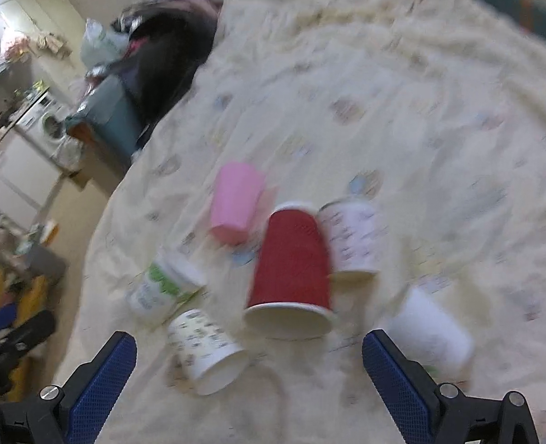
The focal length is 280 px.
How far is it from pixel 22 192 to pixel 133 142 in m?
2.214

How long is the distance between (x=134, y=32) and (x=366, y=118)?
1063mm

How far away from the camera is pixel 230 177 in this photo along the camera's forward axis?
1.205 feet

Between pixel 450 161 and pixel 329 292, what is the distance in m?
0.253

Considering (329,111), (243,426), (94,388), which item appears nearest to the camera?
(94,388)

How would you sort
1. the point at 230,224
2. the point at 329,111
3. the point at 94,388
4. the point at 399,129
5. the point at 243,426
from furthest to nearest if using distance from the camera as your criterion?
the point at 329,111
the point at 399,129
the point at 230,224
the point at 243,426
the point at 94,388

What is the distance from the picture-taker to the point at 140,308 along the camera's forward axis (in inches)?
11.67

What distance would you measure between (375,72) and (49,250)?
5.618ft

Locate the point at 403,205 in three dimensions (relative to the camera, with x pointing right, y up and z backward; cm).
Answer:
(16.0, 2.3, -31.3)

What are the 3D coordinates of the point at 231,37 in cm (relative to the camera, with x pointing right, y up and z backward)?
(-12.9, 65.8, -82.2)

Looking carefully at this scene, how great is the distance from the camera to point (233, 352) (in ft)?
0.752

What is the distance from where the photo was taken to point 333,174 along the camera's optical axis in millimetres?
379

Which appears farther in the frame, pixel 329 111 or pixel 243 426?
pixel 329 111

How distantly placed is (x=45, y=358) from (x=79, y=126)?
131.2 cm

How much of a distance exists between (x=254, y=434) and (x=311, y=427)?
0.056 meters

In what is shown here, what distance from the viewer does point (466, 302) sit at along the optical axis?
22.7cm

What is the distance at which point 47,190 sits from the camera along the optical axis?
2.008 metres

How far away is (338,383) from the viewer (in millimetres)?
232

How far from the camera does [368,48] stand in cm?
60.5

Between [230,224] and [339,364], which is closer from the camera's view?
[339,364]

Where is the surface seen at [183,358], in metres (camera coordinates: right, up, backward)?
(-0.086, -0.130, -0.234)

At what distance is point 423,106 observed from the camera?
39.4 cm
